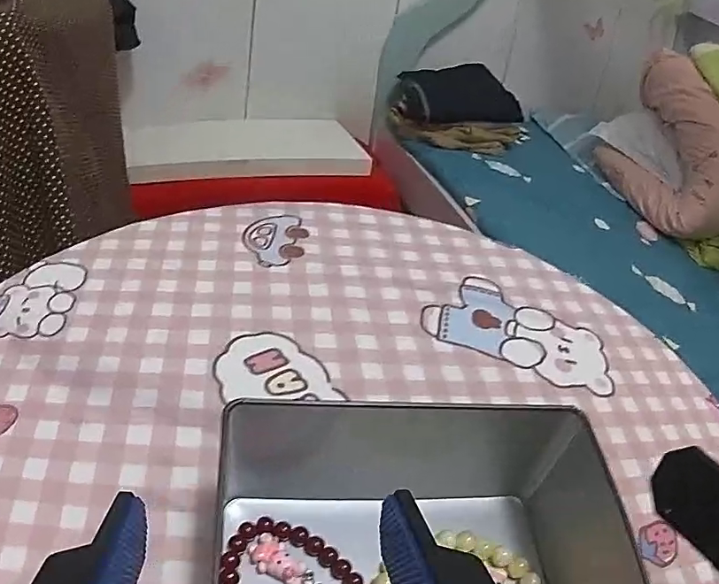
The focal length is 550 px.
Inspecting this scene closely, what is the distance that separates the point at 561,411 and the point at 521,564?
0.070m

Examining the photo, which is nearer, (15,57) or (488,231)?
(15,57)

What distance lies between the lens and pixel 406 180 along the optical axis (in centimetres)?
145.7

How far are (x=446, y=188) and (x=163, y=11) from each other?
86.7cm

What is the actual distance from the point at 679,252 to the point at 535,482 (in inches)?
50.46

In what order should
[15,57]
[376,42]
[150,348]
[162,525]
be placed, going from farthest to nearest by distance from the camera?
[376,42]
[15,57]
[150,348]
[162,525]

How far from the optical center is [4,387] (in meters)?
0.249

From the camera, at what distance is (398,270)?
15.55 inches

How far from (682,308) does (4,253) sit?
1.265 m

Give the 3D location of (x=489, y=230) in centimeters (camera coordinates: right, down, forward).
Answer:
(27.0, -13.0, 111.2)

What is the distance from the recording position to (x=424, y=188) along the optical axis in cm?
136.1

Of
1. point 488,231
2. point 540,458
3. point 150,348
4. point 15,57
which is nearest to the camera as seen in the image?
point 540,458

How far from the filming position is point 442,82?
1422 mm

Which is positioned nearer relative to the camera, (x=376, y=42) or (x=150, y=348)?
(x=150, y=348)

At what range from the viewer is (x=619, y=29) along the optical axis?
5.337 feet

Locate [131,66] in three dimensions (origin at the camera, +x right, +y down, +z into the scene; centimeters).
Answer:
(-58.9, -63.6, 131.6)

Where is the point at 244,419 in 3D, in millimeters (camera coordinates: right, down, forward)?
(-41, 46, 190)

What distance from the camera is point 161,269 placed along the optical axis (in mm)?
353

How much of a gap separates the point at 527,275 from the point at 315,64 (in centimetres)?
127.3

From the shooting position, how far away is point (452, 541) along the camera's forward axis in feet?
0.708

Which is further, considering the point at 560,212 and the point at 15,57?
the point at 560,212

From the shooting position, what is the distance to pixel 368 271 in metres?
0.387

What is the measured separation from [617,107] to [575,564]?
6.618 ft
